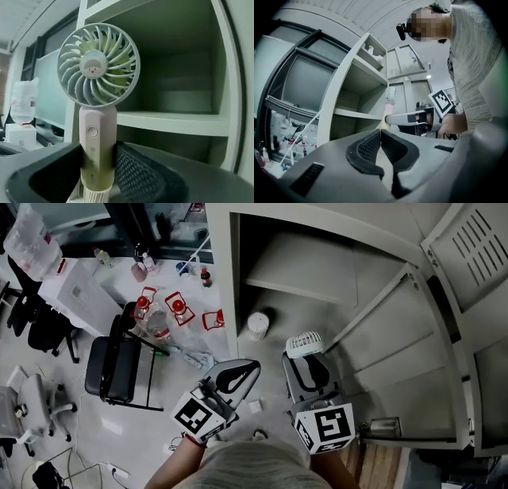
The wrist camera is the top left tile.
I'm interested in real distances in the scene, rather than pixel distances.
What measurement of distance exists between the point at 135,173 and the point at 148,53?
0.522 m

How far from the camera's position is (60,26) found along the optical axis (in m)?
1.835

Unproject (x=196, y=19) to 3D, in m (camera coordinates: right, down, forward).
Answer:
(0.187, -0.197, 0.267)

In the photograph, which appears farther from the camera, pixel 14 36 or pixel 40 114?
pixel 14 36

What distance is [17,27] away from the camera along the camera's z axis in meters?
1.945

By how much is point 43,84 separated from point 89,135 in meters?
2.416

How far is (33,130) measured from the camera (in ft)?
3.331

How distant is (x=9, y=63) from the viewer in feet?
8.421

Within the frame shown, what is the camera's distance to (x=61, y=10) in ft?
4.973

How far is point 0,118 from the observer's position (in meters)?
1.614

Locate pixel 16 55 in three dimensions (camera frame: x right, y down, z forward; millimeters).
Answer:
(-2889, -1131, 2331)

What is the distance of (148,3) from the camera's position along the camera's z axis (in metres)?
0.203

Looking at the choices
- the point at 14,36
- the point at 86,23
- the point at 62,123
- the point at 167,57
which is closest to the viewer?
the point at 86,23

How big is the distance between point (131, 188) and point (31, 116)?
1.376 metres

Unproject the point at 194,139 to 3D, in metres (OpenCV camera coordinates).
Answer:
(0.271, 0.154, 0.494)

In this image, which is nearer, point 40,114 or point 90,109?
point 90,109

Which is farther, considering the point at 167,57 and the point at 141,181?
the point at 167,57

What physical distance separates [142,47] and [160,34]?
11.7cm

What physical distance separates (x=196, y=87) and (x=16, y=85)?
4.753 feet

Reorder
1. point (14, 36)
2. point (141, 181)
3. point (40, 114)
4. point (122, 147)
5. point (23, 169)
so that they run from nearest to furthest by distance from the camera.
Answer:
point (23, 169), point (141, 181), point (122, 147), point (40, 114), point (14, 36)

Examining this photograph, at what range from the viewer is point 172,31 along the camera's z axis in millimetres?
328

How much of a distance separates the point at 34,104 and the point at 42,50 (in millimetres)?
1885

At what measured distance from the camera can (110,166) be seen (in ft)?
0.351
